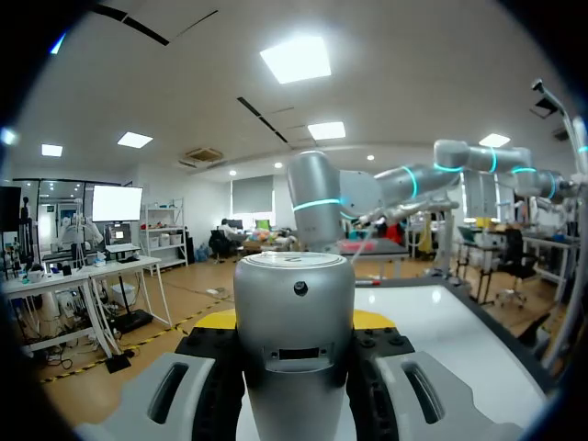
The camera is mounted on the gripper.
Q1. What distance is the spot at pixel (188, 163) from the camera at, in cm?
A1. Around 412.9cm

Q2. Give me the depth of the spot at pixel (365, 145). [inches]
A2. Around 143.8in

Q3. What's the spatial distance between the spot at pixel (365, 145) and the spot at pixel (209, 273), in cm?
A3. Around 420.0cm

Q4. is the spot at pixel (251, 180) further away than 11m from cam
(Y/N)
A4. N

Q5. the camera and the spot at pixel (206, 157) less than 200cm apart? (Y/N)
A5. N

